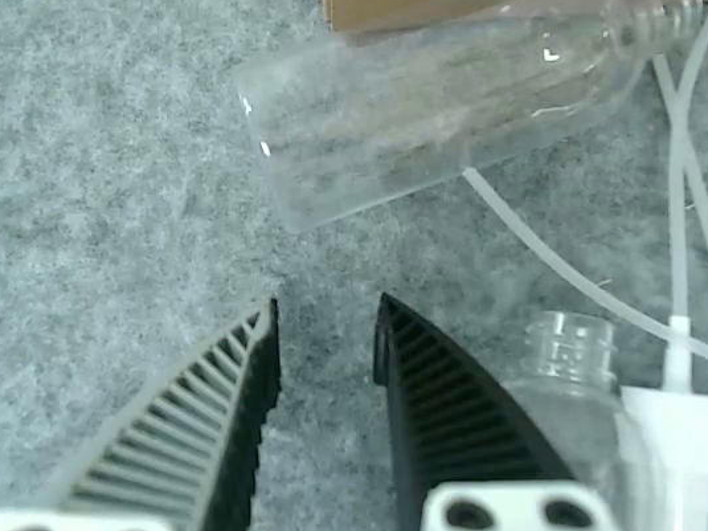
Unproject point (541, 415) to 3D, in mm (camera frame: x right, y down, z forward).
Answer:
(43, 35, 140)

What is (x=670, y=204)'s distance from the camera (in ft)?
0.549

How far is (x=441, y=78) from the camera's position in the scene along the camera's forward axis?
0.541ft

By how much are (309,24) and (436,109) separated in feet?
0.168

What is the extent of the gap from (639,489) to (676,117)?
0.102m

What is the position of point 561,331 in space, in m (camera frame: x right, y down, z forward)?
(0.049, 0.016, 0.143)

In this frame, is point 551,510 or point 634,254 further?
point 634,254

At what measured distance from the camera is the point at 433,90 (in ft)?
0.541

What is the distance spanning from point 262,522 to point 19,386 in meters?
0.077

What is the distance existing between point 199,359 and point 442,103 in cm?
9.7

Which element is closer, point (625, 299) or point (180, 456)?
point (180, 456)

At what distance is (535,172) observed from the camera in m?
0.173

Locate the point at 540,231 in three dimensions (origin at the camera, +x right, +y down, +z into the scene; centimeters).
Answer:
(5.2, -1.0, 16.8)

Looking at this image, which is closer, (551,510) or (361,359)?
(551,510)

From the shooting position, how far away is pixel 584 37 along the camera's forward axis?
0.163 metres

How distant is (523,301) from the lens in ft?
0.541

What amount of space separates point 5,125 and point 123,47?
0.043 meters

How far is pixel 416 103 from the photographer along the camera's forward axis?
0.539ft

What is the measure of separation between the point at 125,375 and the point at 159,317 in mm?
18

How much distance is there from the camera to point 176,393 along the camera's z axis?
0.106m

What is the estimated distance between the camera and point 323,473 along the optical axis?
158 mm
